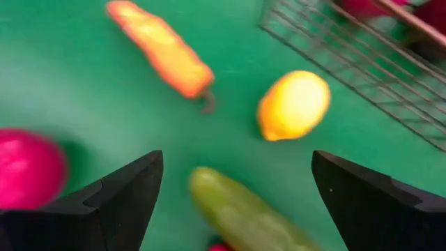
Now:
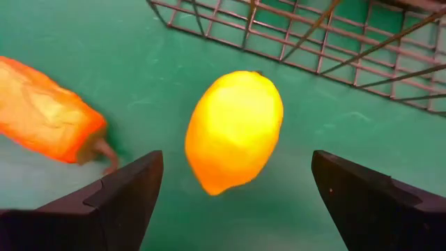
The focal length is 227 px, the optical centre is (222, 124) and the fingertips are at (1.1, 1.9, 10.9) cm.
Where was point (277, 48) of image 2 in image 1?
[329, 62]
